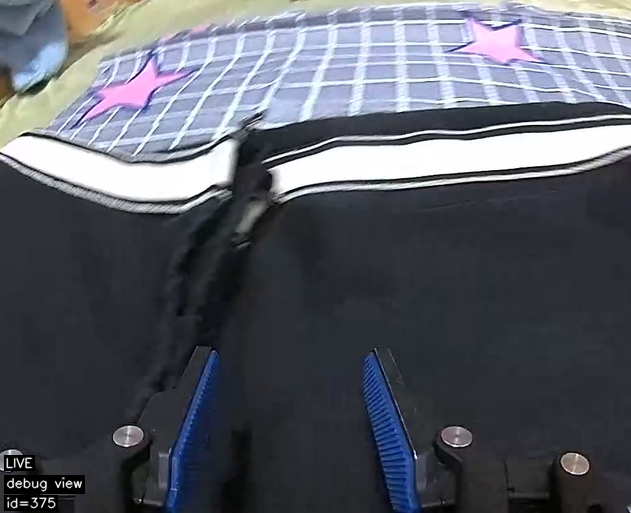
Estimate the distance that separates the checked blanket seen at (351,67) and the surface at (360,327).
32.7 cm
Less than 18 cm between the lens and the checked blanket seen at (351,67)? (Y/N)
N
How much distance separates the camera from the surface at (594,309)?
16.7 cm
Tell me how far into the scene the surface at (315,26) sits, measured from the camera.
48.6 cm
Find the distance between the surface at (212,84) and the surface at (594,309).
44.0 cm
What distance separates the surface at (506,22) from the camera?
42.4 cm
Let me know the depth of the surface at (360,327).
18.6 cm
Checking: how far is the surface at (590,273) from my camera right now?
18.1 cm
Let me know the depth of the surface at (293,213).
24.1 cm
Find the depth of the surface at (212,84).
44.1 cm
